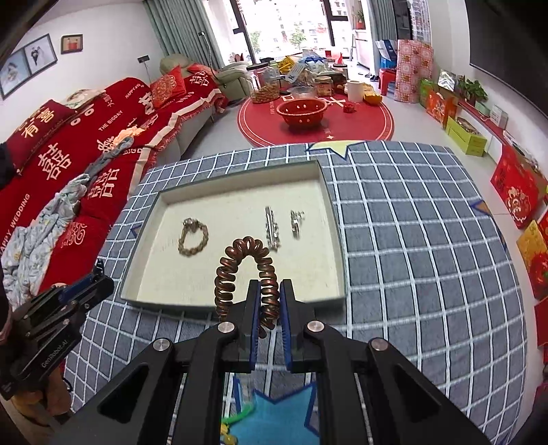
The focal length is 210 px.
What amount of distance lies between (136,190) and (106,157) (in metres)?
0.940

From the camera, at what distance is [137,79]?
146.1 centimetres

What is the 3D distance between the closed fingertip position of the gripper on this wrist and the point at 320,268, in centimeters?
12.4

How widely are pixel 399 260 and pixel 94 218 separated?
1080 millimetres

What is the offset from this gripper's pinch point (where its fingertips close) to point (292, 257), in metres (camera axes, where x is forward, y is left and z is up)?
(0.123, -0.028, 0.008)

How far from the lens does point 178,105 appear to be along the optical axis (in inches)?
53.81

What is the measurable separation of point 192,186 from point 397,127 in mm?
1761

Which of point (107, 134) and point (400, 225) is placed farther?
point (107, 134)

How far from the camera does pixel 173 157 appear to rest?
1.272m

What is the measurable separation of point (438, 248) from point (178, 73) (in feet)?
7.725

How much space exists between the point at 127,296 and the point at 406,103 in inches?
106.67

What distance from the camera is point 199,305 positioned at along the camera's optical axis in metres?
0.204

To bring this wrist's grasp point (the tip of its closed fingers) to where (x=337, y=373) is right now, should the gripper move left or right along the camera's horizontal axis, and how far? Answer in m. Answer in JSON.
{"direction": "right", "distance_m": 0.019}

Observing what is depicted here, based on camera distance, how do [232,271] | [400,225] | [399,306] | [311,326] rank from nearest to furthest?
[311,326]
[232,271]
[399,306]
[400,225]

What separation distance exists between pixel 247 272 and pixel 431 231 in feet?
0.839

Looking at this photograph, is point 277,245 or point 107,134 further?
point 107,134

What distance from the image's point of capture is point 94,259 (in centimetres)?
66.1

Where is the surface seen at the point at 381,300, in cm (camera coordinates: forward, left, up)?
(19.8, -12.3, -7.2)

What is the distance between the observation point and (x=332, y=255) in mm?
243

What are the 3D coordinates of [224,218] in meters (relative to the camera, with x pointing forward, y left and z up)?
(0.317, 0.067, 0.024)

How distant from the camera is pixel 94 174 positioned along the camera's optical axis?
35.52 inches

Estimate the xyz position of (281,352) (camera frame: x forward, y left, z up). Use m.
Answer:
(0.192, -0.014, -0.122)

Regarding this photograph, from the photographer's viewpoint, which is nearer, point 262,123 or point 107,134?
point 262,123

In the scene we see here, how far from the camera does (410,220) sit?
244 millimetres

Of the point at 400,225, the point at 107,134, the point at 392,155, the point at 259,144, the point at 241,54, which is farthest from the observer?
the point at 241,54

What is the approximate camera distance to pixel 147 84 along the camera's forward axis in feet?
6.030

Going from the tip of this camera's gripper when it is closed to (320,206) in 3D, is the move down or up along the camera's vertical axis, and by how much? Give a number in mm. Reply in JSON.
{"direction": "up", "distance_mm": 75}
